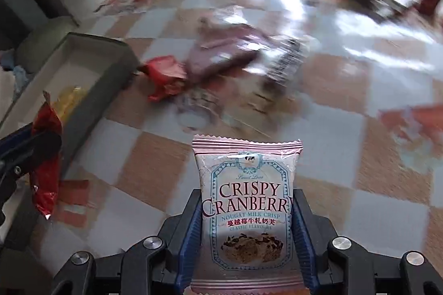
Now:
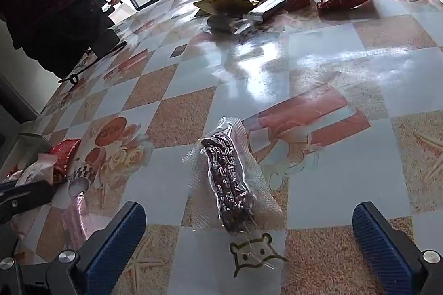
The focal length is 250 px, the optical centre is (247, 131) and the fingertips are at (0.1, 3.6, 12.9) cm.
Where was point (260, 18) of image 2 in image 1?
[400, 10]
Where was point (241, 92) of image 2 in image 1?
[393, 79]
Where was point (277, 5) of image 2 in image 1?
[413, 4]
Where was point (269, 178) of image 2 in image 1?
[420, 164]
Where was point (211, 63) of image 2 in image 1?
[356, 33]
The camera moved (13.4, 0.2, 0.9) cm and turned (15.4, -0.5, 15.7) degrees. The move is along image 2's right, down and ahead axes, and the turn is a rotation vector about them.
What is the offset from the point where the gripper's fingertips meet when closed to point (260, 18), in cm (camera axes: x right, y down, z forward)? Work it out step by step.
Same point in image 1: (400, 10)
Lens distortion: too large to triangulate
Depth ≈ 25.9 cm
Right of the camera ≈ 1.4 cm
Down from the camera ≈ -12.7 cm
Offset = (right, down, depth) − fingertips = (1.4, -12.7, 25.9) − (0.1, 3.6, 12.9) = (1.3, -16.3, 13.0) cm
Between the fingers? no
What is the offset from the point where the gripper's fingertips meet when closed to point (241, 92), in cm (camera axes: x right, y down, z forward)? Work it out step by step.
Same point in image 1: (393, 79)
Lens distortion: too large to triangulate
Depth ≈ 20.2 cm
Right of the camera = (x − centre x) × depth ÷ focal length = (241 − 247) × 20.2 ÷ 250 = -0.5 cm
Down from the camera = (y − centre y) × depth ÷ focal length = (92 − 131) × 20.2 ÷ 250 = -3.2 cm
Offset = (right, down, depth) − fingertips = (-0.5, -3.2, 20.2) − (0.1, 3.6, 12.9) = (-0.6, -6.8, 7.3) cm
Between the fingers? no
